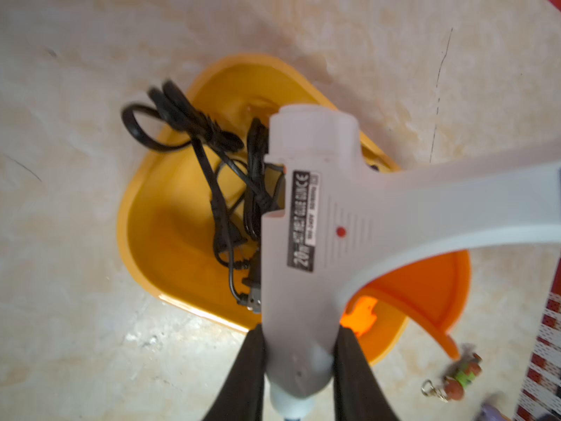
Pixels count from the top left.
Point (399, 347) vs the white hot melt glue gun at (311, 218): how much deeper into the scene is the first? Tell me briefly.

by 9.4 inches

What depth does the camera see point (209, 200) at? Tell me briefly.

Maybe 8.4 inches.

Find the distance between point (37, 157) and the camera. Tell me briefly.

7.1 inches.

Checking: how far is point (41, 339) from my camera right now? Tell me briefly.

Looks like 7.8 inches.

